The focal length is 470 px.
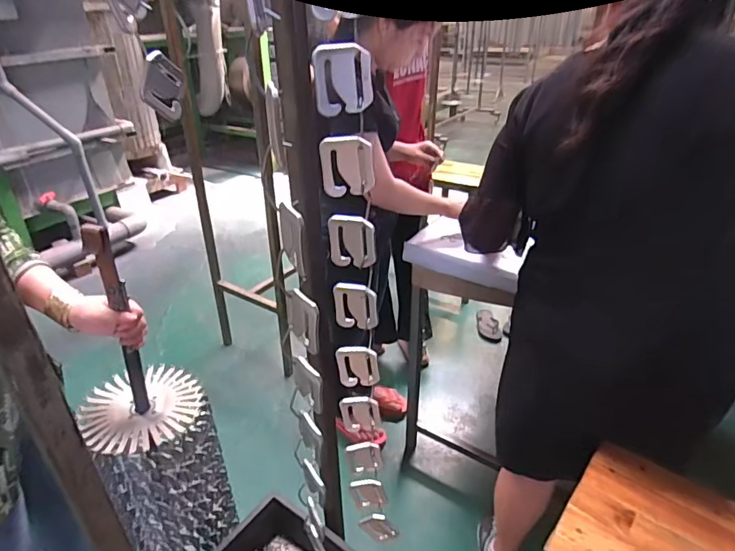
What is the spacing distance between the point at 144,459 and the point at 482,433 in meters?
1.25

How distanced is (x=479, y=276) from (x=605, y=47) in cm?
61.2

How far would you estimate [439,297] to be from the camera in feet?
8.18

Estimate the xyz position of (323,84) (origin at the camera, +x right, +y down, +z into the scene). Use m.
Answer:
(-0.027, -0.117, 0.288)

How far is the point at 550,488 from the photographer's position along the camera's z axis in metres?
1.13

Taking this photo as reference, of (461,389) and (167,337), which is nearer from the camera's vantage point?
(461,389)

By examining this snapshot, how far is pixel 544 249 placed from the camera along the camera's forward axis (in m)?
0.91

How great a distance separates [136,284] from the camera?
245.4cm

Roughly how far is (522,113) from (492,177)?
12.3cm

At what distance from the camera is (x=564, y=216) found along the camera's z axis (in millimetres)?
857

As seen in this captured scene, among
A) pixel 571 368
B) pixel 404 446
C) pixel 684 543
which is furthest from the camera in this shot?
pixel 404 446

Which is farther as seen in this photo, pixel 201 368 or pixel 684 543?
pixel 201 368

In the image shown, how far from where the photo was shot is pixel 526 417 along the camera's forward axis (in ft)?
3.36

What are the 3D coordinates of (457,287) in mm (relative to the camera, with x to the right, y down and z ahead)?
(234, 30, 1250)

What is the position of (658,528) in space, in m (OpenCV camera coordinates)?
(0.459, 0.401, 0.769)

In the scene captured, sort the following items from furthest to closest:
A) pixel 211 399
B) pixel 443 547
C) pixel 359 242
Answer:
pixel 211 399, pixel 443 547, pixel 359 242

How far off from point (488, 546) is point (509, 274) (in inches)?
28.77

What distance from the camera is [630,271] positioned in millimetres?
799

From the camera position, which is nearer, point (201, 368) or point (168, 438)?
point (168, 438)

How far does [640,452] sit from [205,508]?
82.4 cm

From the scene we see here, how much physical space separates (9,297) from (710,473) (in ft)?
4.45

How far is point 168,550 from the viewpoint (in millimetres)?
883

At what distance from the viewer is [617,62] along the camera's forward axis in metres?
0.67
